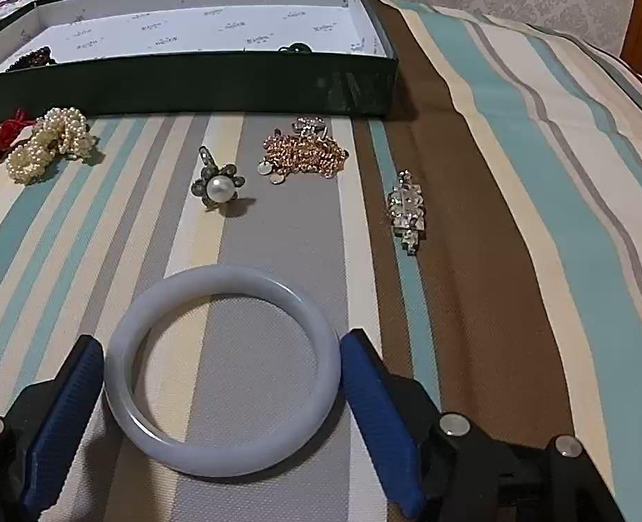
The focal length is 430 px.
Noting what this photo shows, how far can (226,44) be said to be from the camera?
0.916 ft

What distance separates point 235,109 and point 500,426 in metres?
0.192

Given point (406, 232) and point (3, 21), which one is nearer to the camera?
point (406, 232)

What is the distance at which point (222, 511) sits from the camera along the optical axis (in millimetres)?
96

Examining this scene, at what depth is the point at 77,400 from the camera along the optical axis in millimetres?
86

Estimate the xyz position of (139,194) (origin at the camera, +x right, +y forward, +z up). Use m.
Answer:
(-0.078, 0.171, 0.029)

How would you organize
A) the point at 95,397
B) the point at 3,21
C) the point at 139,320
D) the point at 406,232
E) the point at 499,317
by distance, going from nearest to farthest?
the point at 95,397, the point at 139,320, the point at 499,317, the point at 406,232, the point at 3,21

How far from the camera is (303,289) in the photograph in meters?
0.146

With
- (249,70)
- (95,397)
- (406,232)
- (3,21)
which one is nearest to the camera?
(95,397)

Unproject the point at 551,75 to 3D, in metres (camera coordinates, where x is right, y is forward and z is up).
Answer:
(0.201, 0.294, 0.144)

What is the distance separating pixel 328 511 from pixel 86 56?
33.9cm

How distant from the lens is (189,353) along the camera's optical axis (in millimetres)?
126

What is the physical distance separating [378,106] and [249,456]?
180mm

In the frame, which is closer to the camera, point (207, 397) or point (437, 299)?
point (207, 397)

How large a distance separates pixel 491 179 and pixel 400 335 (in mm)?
101

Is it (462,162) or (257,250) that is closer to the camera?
(257,250)

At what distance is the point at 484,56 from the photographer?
299 millimetres

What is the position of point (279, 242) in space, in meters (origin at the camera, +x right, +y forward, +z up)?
(-0.015, 0.159, 0.007)

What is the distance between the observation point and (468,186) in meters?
0.188

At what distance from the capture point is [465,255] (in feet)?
0.527

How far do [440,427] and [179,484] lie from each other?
0.225ft

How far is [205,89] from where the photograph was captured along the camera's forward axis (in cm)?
20.3

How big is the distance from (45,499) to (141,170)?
154 mm
